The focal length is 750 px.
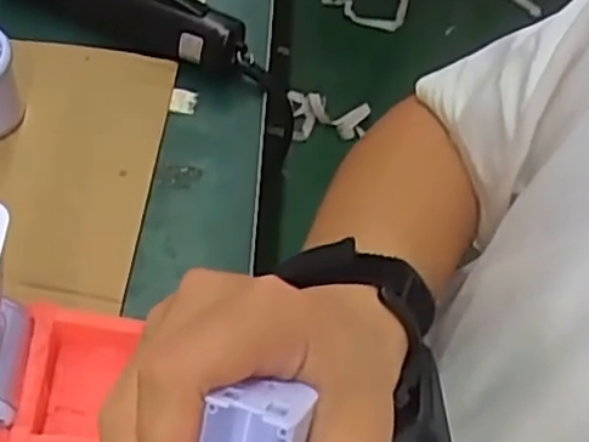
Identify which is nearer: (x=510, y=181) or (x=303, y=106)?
(x=510, y=181)

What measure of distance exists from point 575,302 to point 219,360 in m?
0.163

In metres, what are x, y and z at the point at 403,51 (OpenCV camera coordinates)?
(0.211, -0.355, 1.675)

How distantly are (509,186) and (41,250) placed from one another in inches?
10.20

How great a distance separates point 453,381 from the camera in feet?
1.230

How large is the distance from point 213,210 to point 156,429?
1.010 feet

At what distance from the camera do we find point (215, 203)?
493 millimetres

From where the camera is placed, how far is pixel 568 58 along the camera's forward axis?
0.354m

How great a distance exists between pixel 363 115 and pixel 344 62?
11.7cm

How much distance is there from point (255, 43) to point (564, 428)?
1.559 feet

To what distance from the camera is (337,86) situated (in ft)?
5.004

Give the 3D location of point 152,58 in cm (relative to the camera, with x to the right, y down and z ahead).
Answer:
(-10.2, -11.5, 52.1)

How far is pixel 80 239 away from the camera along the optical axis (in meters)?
0.447

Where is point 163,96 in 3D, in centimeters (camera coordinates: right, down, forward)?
(-9.3, -8.7, 51.3)

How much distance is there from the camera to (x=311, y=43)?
1538 millimetres

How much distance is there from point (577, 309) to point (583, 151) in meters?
0.067

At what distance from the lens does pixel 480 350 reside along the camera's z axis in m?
0.360

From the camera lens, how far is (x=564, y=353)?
30.7 cm

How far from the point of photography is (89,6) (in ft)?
1.749
